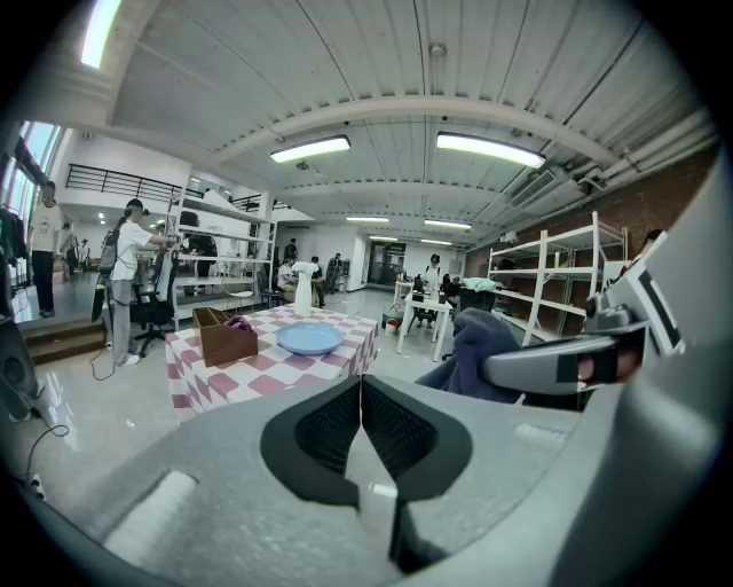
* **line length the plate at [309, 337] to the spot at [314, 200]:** 4.50 meters
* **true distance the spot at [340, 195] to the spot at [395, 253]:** 2.76 meters
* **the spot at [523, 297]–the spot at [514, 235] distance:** 1.18 meters
